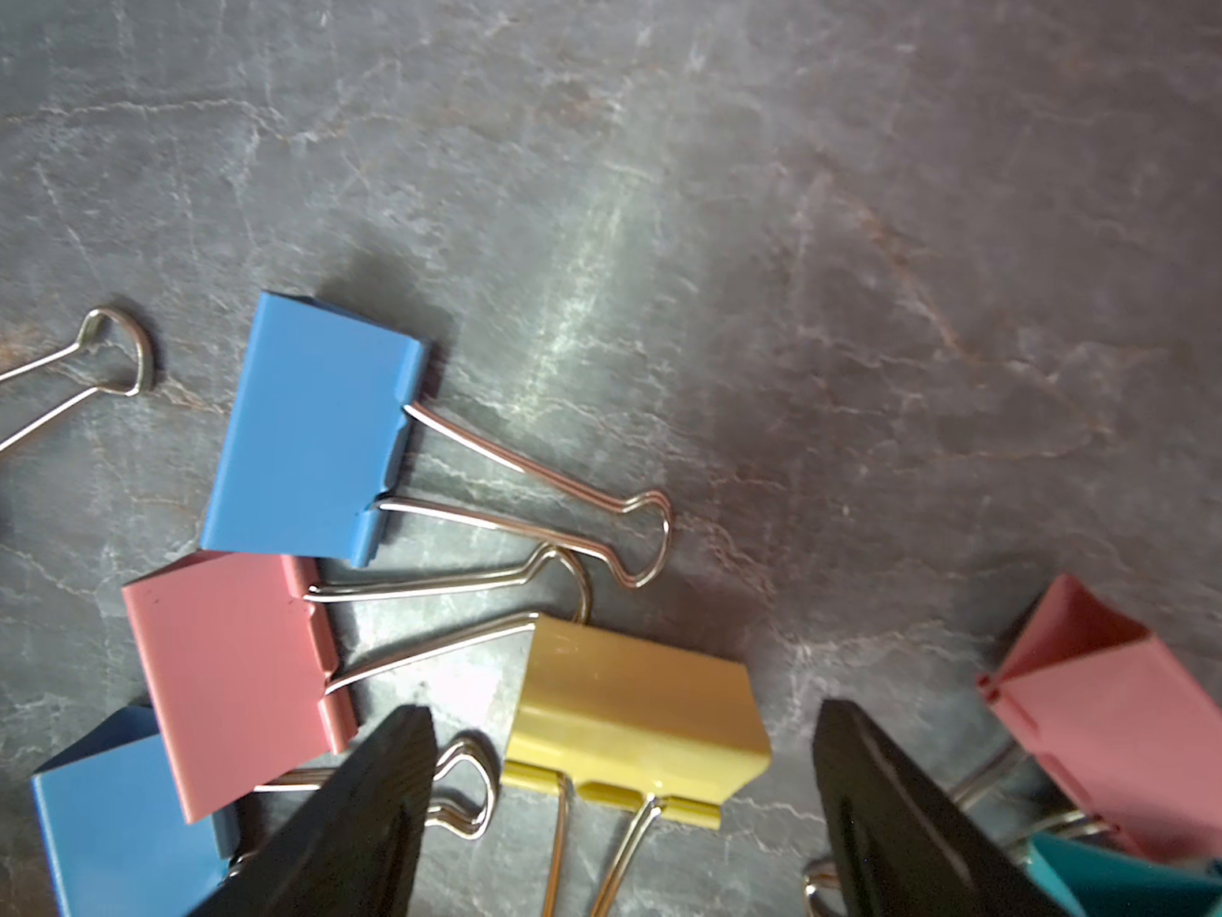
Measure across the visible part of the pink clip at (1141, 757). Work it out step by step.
Actual span ~ 3.4 cm
Edges: (1085, 810), (1208, 696)
Span in the image = sqrt((1208 - 1085)**2 + (810 - 696)**2) = 168 px
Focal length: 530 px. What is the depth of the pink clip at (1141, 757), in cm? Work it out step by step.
Distance = focal length * actual span / span in the image = 530 * 3.4 / 168 = 10.7 cm
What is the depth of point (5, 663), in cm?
14.3
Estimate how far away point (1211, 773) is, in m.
0.101
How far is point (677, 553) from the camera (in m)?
0.126
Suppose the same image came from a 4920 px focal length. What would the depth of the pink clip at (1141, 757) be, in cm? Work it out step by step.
Distance = focal length * actual span / span in the image = 4920 * 3.4 / 168 = 99.6 cm
